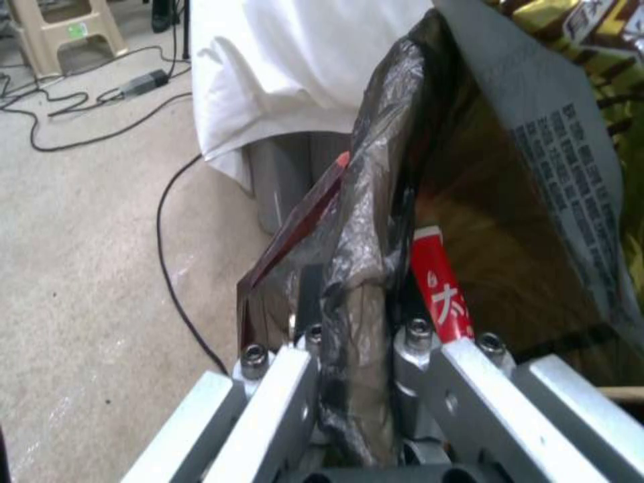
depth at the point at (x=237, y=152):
18 inches.
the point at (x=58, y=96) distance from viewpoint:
47 inches.
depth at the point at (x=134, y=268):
25 inches.
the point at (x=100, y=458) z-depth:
17 inches.
